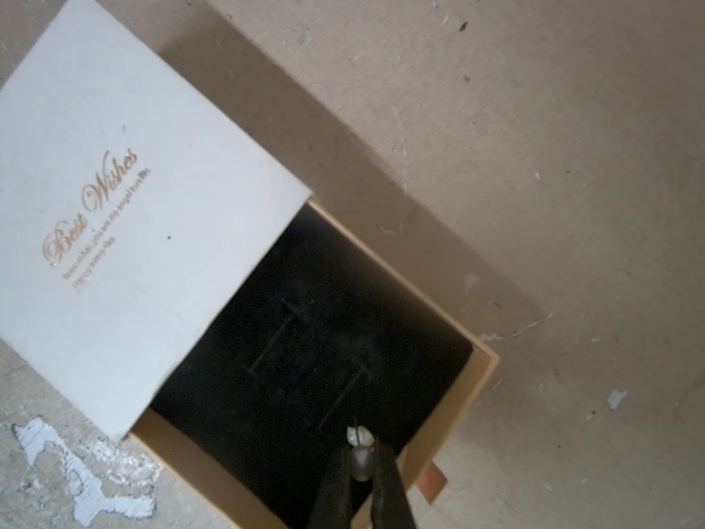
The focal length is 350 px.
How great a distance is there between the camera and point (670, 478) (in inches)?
5.28

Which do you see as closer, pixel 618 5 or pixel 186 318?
pixel 186 318

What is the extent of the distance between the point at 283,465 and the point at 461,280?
9.0 cm

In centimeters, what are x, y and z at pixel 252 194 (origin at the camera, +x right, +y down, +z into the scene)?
(-2.9, -1.9, 10.3)

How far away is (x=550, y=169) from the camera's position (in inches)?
5.40

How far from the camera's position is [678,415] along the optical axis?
135 millimetres

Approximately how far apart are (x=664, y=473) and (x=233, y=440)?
0.17m

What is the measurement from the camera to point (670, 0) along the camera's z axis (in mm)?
138

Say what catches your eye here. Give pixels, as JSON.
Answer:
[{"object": "earring", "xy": [359, 437]}]

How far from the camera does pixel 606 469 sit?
135 mm

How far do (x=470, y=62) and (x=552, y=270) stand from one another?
8.3 cm

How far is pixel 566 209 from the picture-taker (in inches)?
5.39

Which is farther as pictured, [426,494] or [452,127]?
[452,127]

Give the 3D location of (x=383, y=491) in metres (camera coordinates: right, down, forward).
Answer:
(0.007, 0.046, 0.075)

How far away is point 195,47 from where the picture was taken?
141 mm

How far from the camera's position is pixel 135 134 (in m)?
0.10

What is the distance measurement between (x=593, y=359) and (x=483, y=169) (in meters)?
0.08
